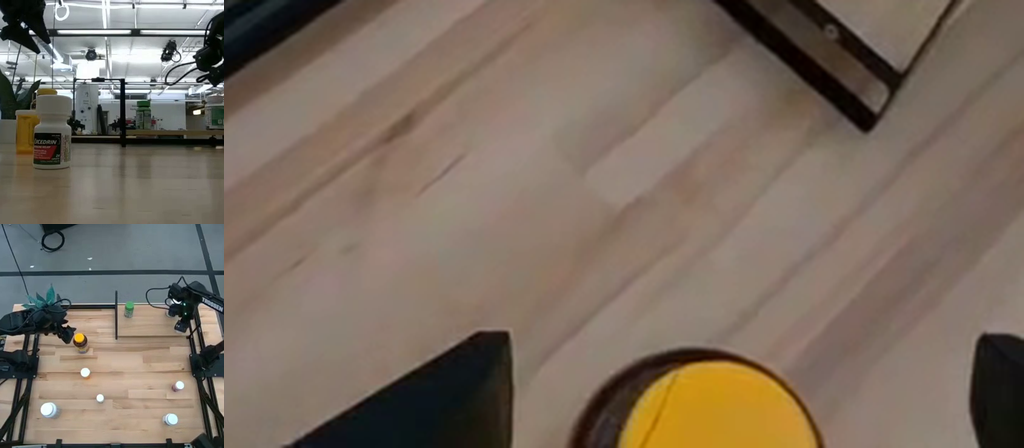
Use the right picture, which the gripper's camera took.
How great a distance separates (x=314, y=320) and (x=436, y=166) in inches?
3.07

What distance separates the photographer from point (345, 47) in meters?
0.40

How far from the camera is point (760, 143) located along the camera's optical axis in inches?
15.71

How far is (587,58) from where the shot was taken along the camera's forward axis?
1.344ft

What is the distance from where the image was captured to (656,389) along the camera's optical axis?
0.22m

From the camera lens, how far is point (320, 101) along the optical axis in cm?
39.2

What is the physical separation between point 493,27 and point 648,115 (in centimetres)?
8.0

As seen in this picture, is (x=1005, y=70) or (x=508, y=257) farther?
(x=1005, y=70)

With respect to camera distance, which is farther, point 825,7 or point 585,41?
point 585,41

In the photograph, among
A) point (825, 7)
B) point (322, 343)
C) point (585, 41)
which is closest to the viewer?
point (322, 343)

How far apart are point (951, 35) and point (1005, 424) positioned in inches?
14.54

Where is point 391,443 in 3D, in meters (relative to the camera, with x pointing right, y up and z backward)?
(-0.019, -0.018, -0.076)

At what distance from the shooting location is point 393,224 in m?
0.37

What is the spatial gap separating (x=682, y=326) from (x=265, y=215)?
17.0 cm

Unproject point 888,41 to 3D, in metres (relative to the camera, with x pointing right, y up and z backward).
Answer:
(0.108, 0.074, -0.370)

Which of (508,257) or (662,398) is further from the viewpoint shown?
(508,257)

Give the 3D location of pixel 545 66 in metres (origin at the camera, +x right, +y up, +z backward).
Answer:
(-0.034, 0.068, -0.407)

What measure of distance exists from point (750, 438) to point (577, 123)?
0.21m

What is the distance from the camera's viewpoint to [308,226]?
0.37 meters

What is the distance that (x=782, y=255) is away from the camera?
14.95 inches

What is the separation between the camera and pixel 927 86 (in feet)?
1.37

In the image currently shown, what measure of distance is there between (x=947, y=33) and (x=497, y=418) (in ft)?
1.27

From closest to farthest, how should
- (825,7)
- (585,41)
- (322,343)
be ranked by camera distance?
(322,343) → (825,7) → (585,41)
